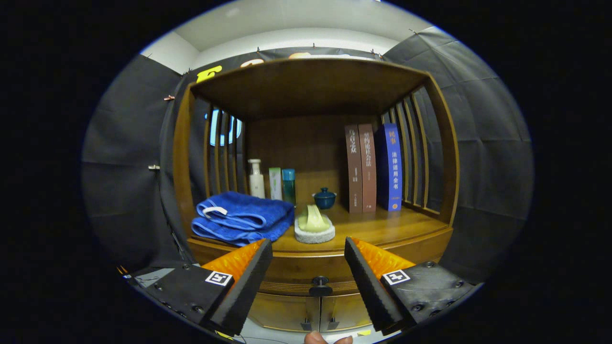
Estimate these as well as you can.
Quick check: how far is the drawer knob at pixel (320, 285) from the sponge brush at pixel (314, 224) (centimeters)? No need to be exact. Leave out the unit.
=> 12
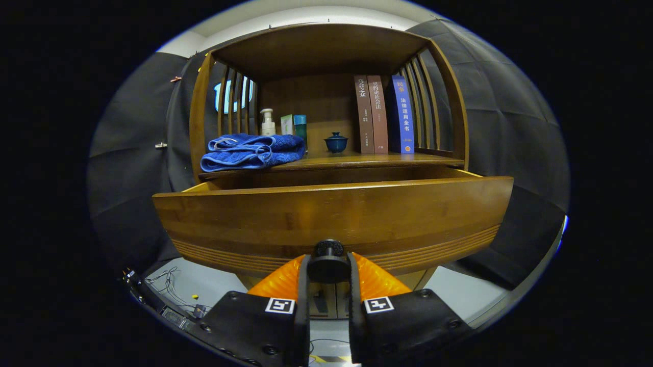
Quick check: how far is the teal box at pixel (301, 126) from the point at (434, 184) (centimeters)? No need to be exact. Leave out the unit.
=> 42
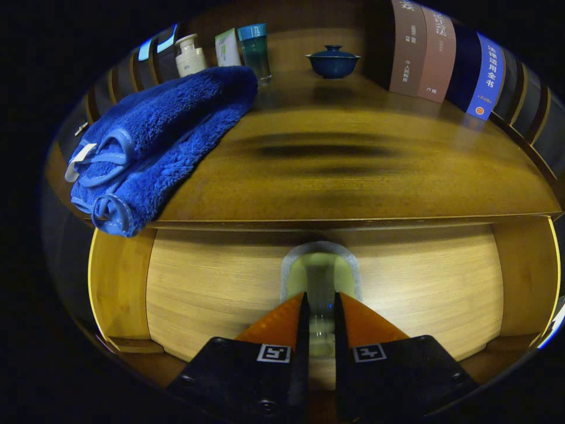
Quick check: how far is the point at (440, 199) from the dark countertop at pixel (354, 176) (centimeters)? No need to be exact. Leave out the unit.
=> 5
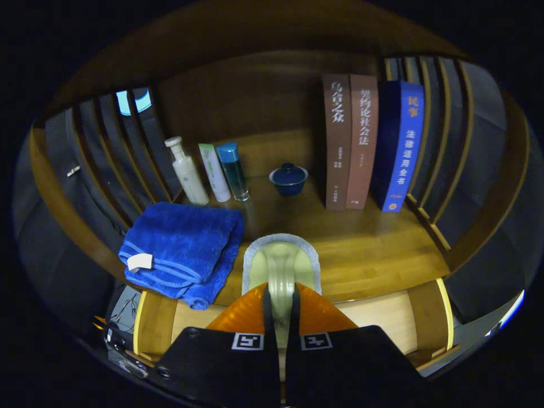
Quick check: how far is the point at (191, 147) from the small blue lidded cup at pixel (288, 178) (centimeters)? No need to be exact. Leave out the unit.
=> 26
